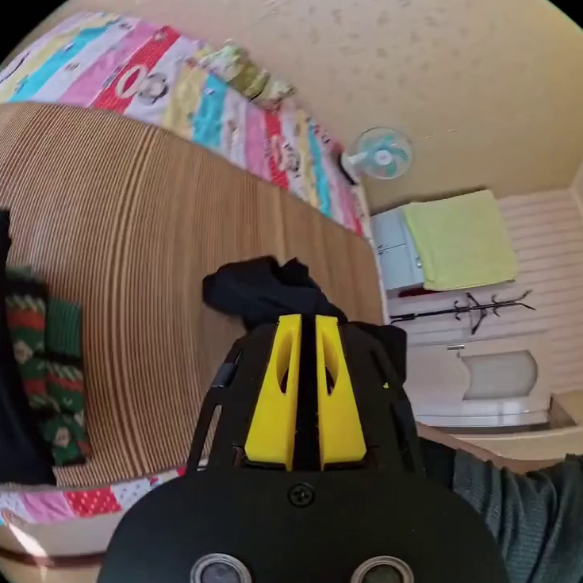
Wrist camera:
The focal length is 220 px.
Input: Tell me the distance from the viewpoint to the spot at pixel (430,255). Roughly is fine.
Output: approximately 2.1 meters
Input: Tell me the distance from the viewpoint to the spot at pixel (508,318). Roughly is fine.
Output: approximately 1.7 meters
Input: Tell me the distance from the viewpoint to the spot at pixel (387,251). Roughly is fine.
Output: approximately 2.4 meters
